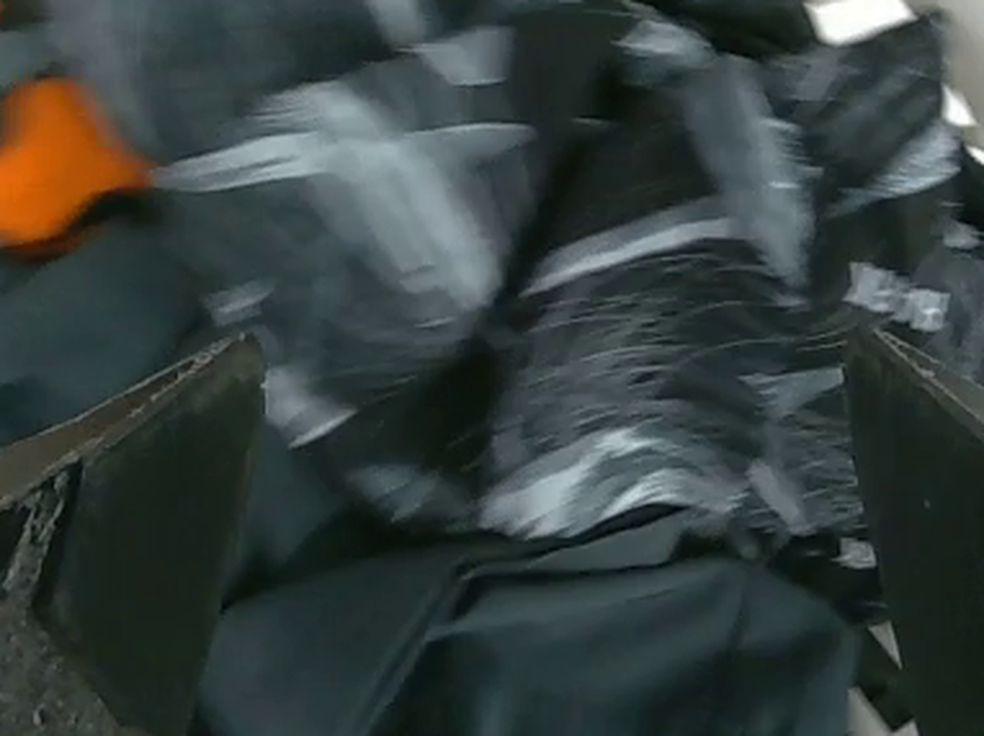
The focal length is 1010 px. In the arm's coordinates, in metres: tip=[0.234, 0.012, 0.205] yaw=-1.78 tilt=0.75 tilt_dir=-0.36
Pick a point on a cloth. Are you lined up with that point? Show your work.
Cloth: at (529, 171)
Where the gripper would land if it went straight down: (512, 276)
Error right in the picture ≈ 0.003 m
Error up in the picture ≈ 0.022 m
Picture right, in the arm's axes = (cos(yaw), sin(yaw)) = (cos(-1.78), sin(-1.78)) = (-0.208, -0.978)
Picture up, in the arm's axes = (-sin(yaw), cos(yaw)) = (0.978, -0.208)
Move = error right · picture right + error up · picture up = 0.003 · (-0.208, -0.978) + 0.022 · (0.978, -0.208) = (0.021, -0.008) m
Target = tip + move = (0.234, 0.012) + (0.021, -0.008) = (0.255, 0.004) m
Length of the move = √(0.021² + (-0.008)²) = 0.022 m
Lined up (within 0.02 m)? 0.022 ≥ 0.02, so no
